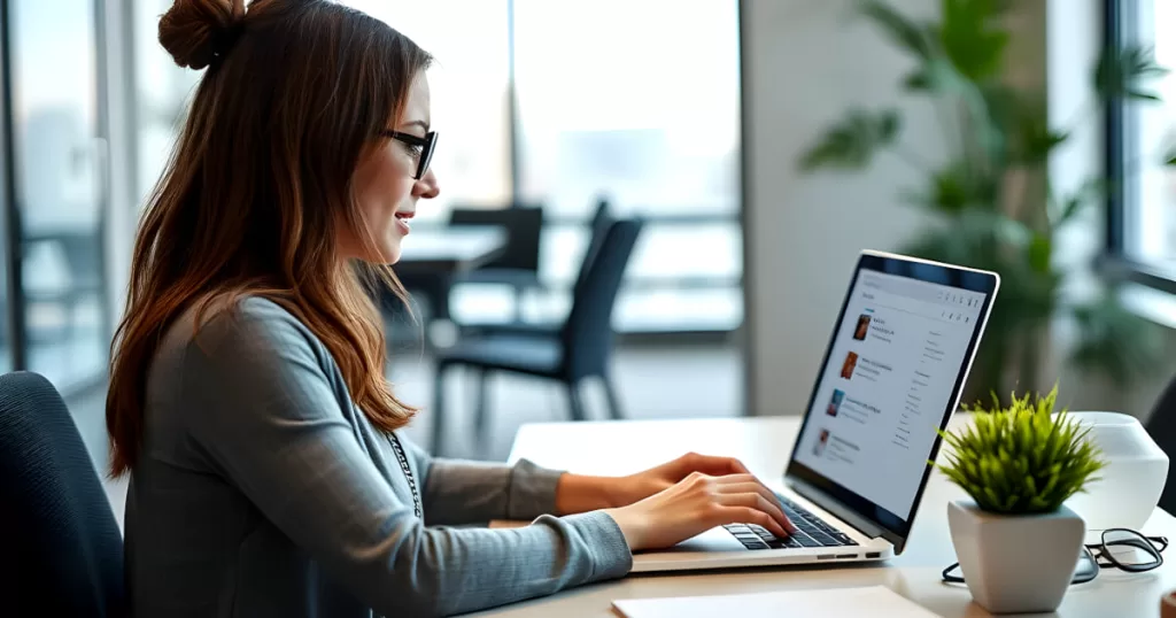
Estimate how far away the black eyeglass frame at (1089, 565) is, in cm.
113.5
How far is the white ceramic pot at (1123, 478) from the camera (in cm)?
121.8
